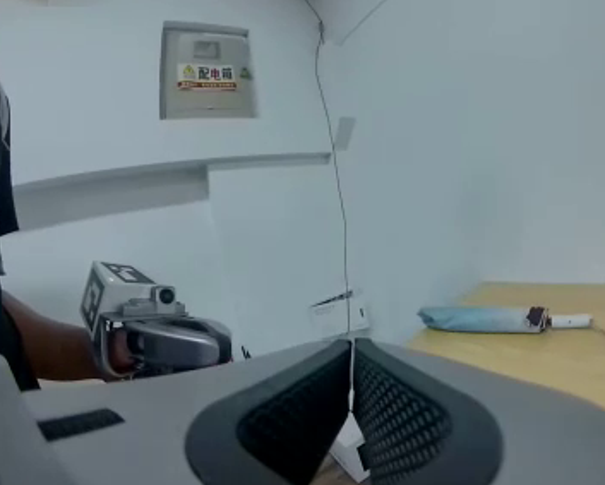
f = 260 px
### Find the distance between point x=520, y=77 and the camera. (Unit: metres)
0.547 m

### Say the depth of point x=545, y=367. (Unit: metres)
0.334 m

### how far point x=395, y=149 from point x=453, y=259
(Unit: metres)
0.567 m

